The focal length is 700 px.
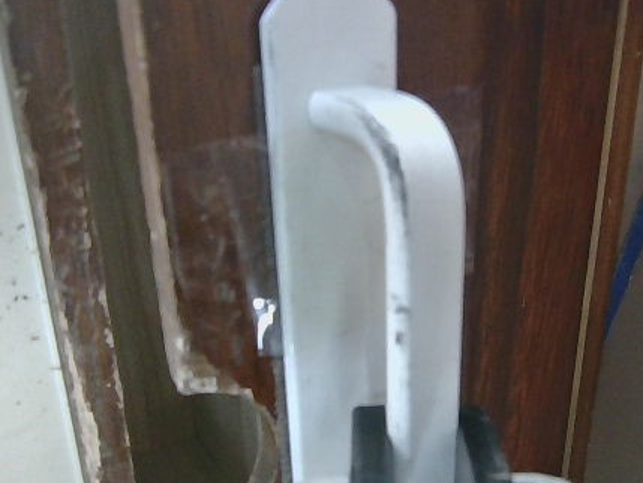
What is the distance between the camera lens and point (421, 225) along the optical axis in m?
0.122

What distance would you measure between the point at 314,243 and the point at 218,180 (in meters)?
0.023

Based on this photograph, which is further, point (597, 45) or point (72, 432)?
point (597, 45)

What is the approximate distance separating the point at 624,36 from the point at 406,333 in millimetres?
167

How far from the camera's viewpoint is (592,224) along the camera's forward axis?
25.9 cm

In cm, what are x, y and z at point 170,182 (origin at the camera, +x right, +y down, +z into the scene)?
(-2.9, -1.1, 13.8)

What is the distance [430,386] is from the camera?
0.132 meters

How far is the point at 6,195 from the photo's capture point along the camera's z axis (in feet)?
0.568

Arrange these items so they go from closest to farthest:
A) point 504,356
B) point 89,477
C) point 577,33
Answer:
point 89,477
point 577,33
point 504,356

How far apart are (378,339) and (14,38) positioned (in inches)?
4.05

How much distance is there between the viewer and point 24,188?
173mm

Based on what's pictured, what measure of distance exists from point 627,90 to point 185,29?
0.580 feet

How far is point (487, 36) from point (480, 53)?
18 millimetres

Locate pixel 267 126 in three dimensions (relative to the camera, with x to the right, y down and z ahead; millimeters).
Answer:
(-10, -22, 139)

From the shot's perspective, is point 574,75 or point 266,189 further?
point 574,75

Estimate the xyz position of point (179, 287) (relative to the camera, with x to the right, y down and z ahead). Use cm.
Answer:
(-2.9, 0.9, 14.4)

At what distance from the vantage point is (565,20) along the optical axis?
226mm

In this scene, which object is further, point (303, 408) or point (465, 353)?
point (465, 353)

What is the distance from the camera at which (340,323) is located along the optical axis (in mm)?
149

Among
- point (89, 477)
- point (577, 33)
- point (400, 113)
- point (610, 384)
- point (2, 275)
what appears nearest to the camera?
point (400, 113)

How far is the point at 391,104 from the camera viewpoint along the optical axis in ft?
0.416

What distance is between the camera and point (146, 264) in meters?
0.186

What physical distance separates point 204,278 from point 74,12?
69 mm
